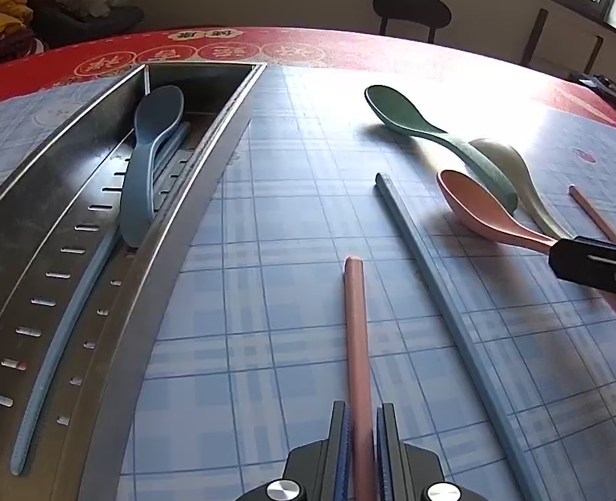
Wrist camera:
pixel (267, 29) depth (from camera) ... 51.4 centimetres
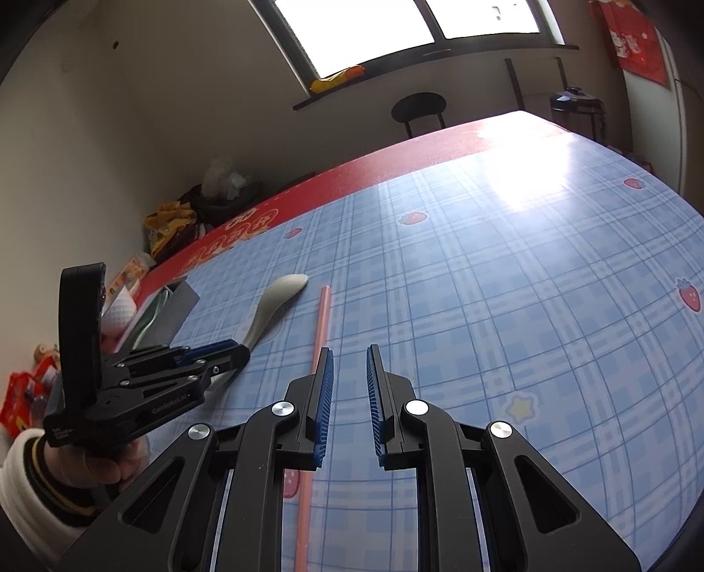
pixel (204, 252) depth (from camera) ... 55.8 centimetres
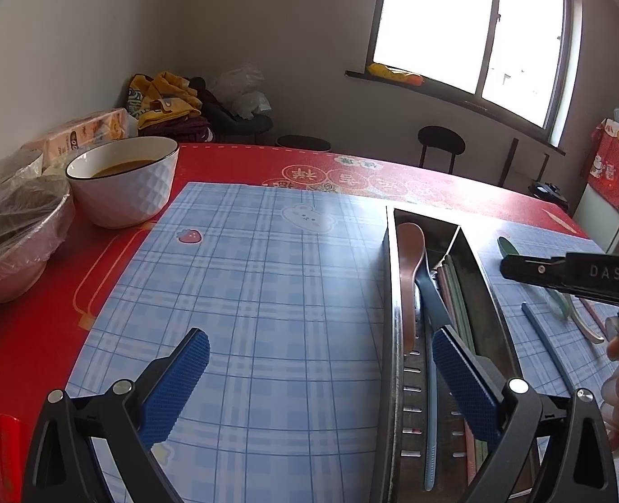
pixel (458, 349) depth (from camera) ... 8.5 centimetres
